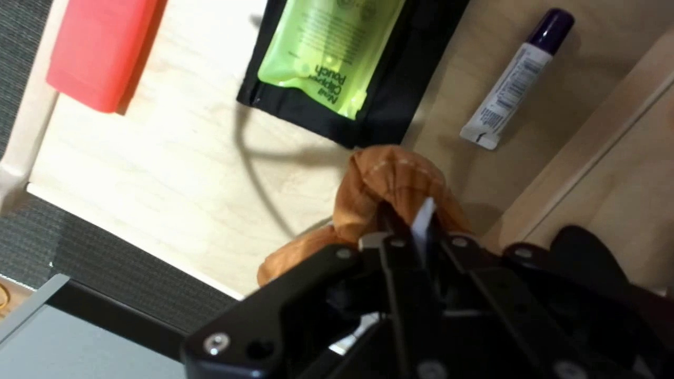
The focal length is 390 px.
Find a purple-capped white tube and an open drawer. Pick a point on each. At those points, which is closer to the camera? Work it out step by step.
Purple-capped white tube: at (505, 95), depth: about 22.5 cm
Open drawer: at (158, 168), depth: about 26.9 cm
Depths: 22.5 < 26.9
Answer: purple-capped white tube
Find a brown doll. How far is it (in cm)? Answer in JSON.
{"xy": [379, 185], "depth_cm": 16.1}
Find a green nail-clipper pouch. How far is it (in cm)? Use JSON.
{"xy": [332, 57], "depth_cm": 21.1}
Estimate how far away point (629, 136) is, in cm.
17.2
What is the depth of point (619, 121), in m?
0.174
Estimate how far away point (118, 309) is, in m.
1.134
